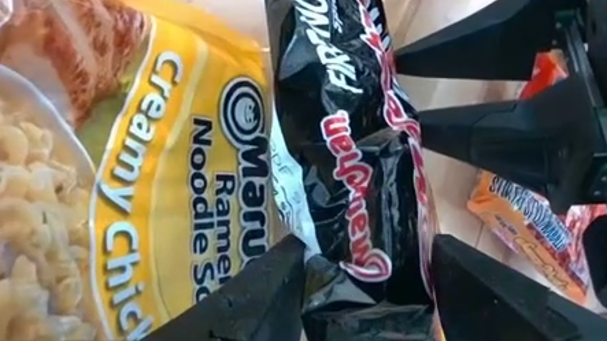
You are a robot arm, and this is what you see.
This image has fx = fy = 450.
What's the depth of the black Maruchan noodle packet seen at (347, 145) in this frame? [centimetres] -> 9.7 centimetres
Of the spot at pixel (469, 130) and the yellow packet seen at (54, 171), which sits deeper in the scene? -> The spot at pixel (469, 130)
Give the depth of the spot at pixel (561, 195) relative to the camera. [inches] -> 6.4 inches
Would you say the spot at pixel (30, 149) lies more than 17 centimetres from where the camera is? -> No
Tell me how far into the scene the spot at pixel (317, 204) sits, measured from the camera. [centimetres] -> 9.6 centimetres
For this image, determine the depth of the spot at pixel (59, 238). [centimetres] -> 9.2 centimetres
